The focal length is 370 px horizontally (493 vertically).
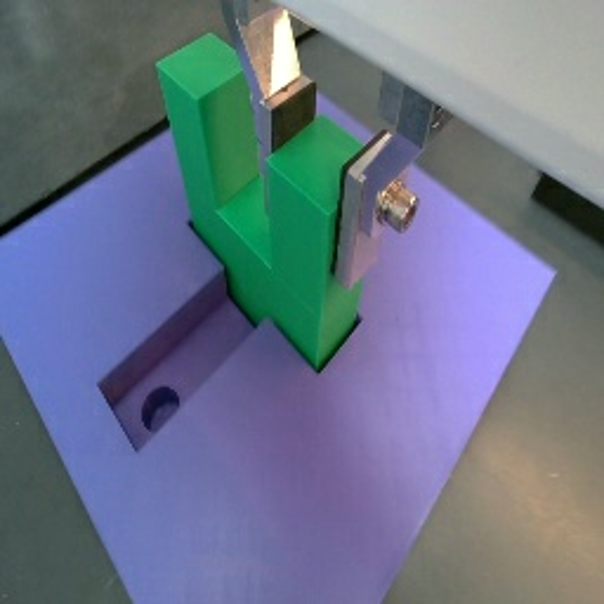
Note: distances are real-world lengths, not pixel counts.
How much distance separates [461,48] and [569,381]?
0.779 feet

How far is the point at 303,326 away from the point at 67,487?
145 millimetres

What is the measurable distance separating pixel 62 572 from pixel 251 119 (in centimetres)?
18.9

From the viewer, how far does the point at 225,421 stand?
0.161m

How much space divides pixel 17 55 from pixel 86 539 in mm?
263

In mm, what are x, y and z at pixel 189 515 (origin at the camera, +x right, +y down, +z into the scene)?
(-41, 61, 143)

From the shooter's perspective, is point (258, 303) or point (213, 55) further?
point (258, 303)

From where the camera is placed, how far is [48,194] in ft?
0.944

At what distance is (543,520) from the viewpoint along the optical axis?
19.7cm

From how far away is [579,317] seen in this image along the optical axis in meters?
0.259

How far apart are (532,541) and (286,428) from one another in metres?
0.142

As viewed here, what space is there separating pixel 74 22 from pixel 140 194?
16.0 cm

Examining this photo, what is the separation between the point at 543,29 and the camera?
2.19 inches

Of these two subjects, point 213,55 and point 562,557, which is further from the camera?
point 562,557

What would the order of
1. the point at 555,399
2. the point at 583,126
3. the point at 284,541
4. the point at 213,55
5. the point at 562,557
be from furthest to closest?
the point at 555,399
the point at 562,557
the point at 213,55
the point at 284,541
the point at 583,126

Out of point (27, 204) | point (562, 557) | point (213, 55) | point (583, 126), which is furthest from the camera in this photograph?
point (27, 204)

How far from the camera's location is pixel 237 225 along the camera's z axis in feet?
0.593

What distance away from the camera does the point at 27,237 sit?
0.203 metres

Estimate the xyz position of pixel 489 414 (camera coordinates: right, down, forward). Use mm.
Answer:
(119, 50, 224)

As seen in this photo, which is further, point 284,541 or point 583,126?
point 284,541

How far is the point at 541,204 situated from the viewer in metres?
0.310

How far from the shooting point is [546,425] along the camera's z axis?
0.726ft

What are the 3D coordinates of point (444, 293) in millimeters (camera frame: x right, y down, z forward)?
(80, -4, 196)
